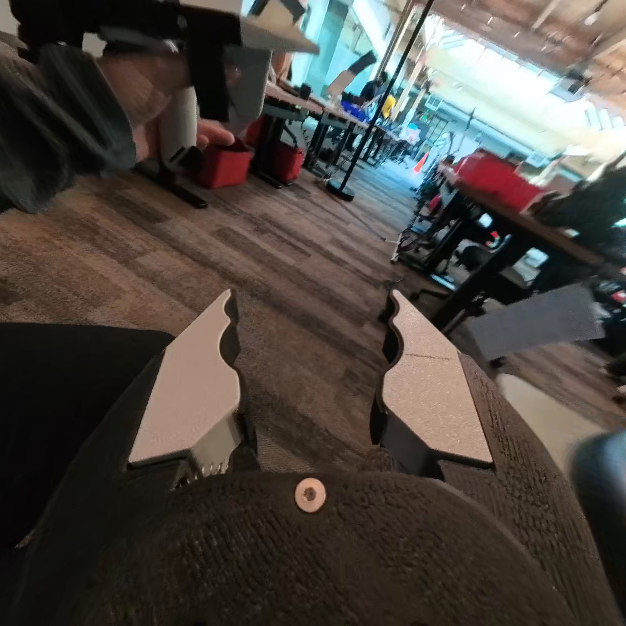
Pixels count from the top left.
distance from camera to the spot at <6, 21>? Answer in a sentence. Looking through the camera, the spot at <6, 21> is about 107.6 inches away.
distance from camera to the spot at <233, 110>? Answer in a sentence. Looking through the camera, the spot at <233, 110> is about 8.8 inches away.
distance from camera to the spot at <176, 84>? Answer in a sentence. Looking through the camera, the spot at <176, 84> is about 7.8 inches away.
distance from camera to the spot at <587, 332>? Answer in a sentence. Looking through the camera, the spot at <587, 332> is about 44.5 inches away.
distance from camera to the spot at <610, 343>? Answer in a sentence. Looking through the camera, the spot at <610, 343> is about 114.5 inches away.
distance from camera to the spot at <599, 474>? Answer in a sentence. Looking through the camera, the spot at <599, 474> is about 6.0 inches away.
